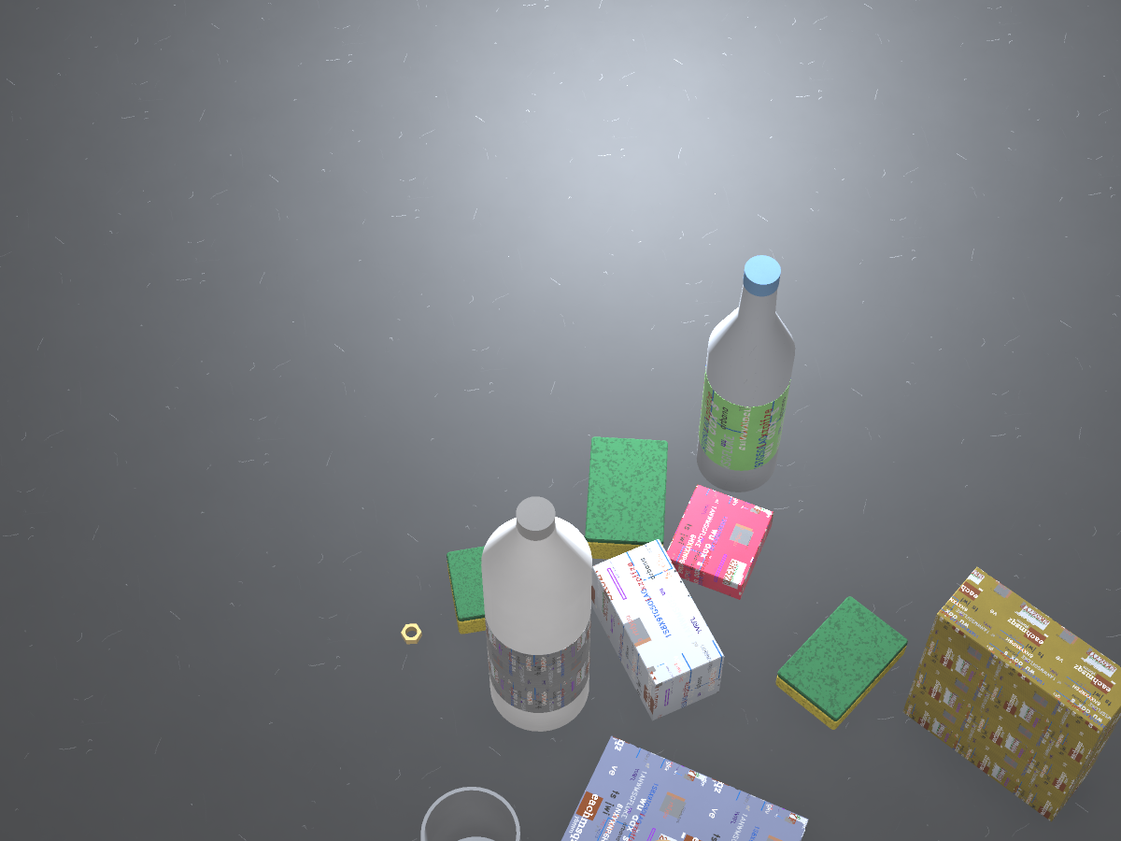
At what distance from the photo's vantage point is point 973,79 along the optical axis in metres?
2.187

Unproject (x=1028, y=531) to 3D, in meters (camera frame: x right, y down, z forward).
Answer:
(0.435, 0.103, 1.894)

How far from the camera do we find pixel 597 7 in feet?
7.360

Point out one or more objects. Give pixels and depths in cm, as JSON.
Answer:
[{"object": "box", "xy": [1015, 693], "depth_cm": 163.3}, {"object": "sponge", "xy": [625, 494], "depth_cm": 187.1}]

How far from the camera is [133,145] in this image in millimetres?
2140

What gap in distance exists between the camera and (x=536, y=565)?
61.78 inches

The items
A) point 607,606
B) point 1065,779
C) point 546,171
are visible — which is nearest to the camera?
point 1065,779

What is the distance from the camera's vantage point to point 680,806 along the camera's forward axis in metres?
1.729

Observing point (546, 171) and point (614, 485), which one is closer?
point (614, 485)

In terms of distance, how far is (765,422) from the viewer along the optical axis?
1818 mm

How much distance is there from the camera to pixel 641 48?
2211mm

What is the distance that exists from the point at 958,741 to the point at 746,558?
24.8 centimetres

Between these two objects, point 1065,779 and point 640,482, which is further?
point 640,482

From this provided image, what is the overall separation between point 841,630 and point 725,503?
161 millimetres

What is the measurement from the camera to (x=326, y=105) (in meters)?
2.169

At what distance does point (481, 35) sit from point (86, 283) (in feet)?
1.683

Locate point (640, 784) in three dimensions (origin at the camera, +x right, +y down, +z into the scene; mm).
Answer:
(68, 311, 1740)

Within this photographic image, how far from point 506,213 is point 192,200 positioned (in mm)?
324
